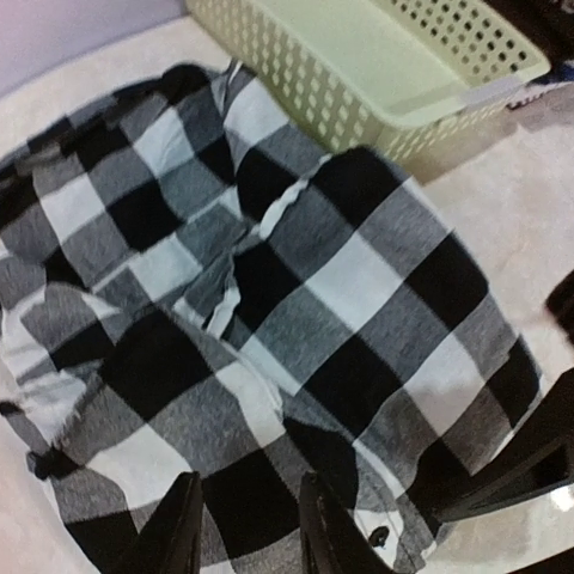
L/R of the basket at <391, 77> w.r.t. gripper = right
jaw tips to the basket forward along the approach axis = 310 millimeters
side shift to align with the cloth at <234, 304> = left 9 millimeters
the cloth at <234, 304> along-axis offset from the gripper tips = 131 millimeters
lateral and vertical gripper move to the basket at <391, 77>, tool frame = right 128 millimeters; up 119 millimeters
